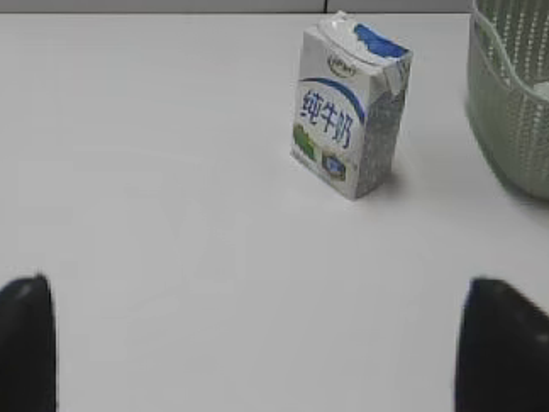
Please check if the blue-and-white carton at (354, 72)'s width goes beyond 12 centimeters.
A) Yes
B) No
B) No
